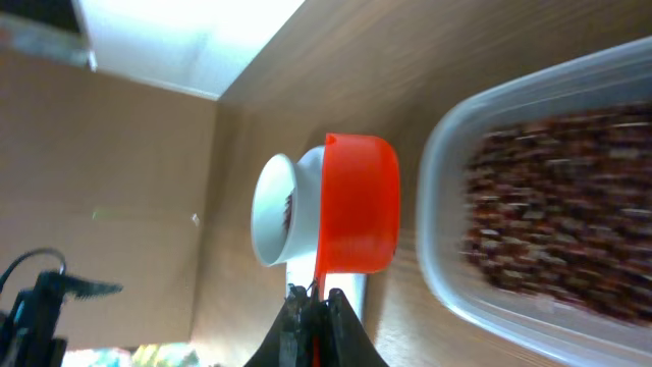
more distant of the spot at (x=599, y=297) / the spot at (x=80, y=273) - The spot at (x=80, y=273)
camera range to the spot at (x=527, y=33) - 0.229m
camera-to-spot at (x=369, y=155) distance - 0.110m
camera range to the spot at (x=229, y=35) - 0.735m
distance from camera to the spot at (x=444, y=69) - 0.289m
